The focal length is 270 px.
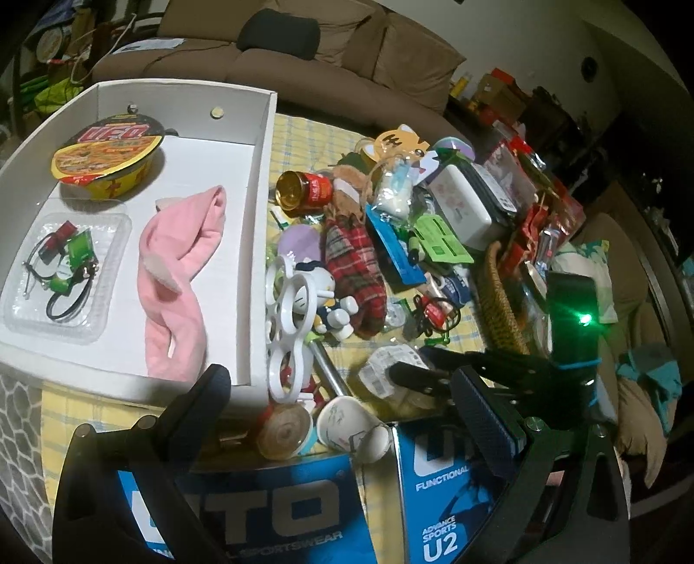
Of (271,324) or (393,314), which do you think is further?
(393,314)

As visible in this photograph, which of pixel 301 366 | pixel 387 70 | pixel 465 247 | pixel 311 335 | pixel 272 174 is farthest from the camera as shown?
pixel 387 70

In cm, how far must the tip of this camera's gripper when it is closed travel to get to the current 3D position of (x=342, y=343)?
13.7

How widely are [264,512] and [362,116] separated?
3.850ft

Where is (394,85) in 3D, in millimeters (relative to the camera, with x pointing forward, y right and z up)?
(1170, 308, 1148)

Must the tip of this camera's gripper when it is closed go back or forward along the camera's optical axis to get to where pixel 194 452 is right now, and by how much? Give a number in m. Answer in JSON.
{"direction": "back", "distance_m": 0.064}

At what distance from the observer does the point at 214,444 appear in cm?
15.7

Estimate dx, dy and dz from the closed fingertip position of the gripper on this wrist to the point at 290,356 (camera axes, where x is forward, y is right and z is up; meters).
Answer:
(0.031, -0.031, -0.008)

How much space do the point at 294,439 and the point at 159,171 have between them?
35.4 cm

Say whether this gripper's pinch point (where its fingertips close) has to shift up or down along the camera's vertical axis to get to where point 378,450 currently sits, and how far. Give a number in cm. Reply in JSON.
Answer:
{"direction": "down", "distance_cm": 8.7}

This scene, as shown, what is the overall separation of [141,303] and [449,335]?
364 millimetres

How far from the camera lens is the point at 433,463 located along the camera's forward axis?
0.175 m

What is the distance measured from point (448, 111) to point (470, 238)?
1.444 m

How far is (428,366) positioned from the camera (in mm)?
229

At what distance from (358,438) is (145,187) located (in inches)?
14.02

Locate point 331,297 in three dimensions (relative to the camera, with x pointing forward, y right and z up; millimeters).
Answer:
(228, -8, -8)

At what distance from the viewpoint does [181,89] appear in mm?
251

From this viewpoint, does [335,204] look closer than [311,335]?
No

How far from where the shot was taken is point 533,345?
0.312m

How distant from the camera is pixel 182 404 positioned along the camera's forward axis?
7.1 cm

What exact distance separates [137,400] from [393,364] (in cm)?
17.8

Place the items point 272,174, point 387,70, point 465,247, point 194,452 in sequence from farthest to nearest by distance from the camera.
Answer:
1. point 387,70
2. point 465,247
3. point 272,174
4. point 194,452

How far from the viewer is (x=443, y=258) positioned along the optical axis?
34.5 centimetres

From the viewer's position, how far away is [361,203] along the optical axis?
341 millimetres

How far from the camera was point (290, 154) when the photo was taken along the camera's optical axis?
0.402 metres

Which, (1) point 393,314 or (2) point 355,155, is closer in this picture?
(1) point 393,314

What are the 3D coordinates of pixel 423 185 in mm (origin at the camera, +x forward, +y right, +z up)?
(550, 188, 232)
